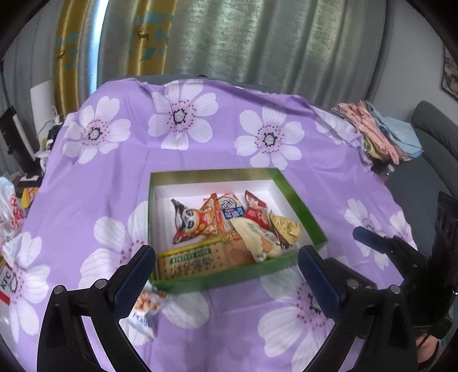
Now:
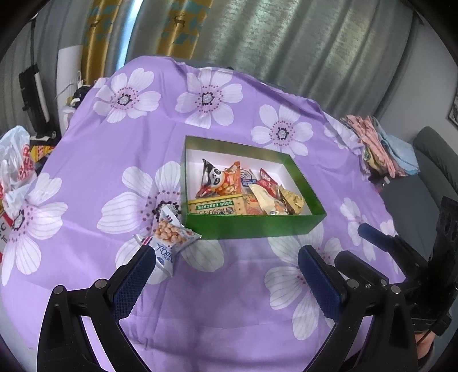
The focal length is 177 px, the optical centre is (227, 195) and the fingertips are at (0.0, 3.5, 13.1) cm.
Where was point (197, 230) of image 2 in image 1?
[172, 290]
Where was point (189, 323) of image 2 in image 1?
out of view
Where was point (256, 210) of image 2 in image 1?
[241, 251]
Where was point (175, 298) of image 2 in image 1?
[163, 359]
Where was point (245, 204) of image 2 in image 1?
[225, 249]
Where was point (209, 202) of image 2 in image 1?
[184, 253]
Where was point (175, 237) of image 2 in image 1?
[147, 304]
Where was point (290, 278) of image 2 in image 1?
[289, 320]
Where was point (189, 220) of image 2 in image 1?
[158, 286]
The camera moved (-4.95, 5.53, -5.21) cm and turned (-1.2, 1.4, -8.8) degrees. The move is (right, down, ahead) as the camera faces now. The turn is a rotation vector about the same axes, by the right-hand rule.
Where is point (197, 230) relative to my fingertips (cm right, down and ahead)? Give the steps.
In image 1: (172, 290)
Lens distortion: too large to triangulate
Depth by eye ≈ 25.0 cm
Right of the camera ≈ -4.4 cm
Down from the camera ≈ 5.1 cm
From the fingertips = (right, down, depth) - fingertips = (-4.4, 5.1, 25.0) - (0.0, 3.5, 13.1) = (-4.4, 1.6, 11.9) cm
If I closed now, would that point be between the fingertips? no
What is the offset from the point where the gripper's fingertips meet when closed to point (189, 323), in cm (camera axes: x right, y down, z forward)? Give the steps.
In image 1: out of view, so can't triangulate
Depth by eye ≈ 17.6 cm
Right of the camera ≈ -4.8 cm
Down from the camera ≈ 16.1 cm
From the fingertips = (right, down, depth) - fingertips = (-4.8, 16.1, 17.6) - (0.0, 3.5, 13.1) = (-4.8, 12.6, 4.5) cm
If I closed now, would that point be between the fingertips? no
